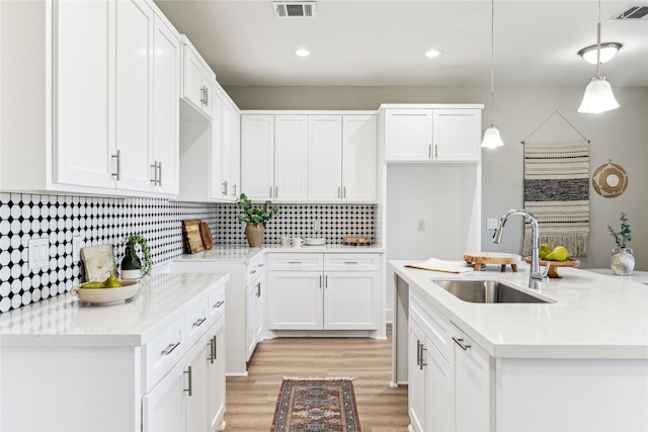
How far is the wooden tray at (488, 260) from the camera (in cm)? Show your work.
Opposite edges: (463, 258), (520, 260)
Actual span ~ 33.5 cm
Apparent span = sqrt((520 - 463)**2 + (260 - 258)**2) = 57 px
Focal length ~ 420 px
Distance from the camera = focal length * actual span / apparent span = 420 * 33.5 / 57 = 246.8 cm
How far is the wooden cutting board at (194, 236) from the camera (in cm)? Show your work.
Opposite edges: (190, 219), (194, 253)
Actual span ~ 29.4 cm
Apparent span = sqrt((194 - 190)**2 + (253 - 219)**2) = 34 px
Distance from the camera = focal length * actual span / apparent span = 420 * 29.4 / 34 = 363.2 cm
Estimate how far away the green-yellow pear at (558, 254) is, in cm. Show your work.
Opposite edges: (546, 255), (570, 255)
Actual span ~ 12.7 cm
Apparent span = 570 - 546 = 24 px
Distance from the camera = focal length * actual span / apparent span = 420 * 12.7 / 24 = 222.2 cm
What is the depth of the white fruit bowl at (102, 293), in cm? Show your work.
Opposite edges: (71, 292), (141, 285)
Actual span ~ 27.2 cm
Apparent span = sqrt((141 - 71)**2 + (292 - 285)**2) = 70 px
Distance from the camera = focal length * actual span / apparent span = 420 * 27.2 / 70 = 163.2 cm
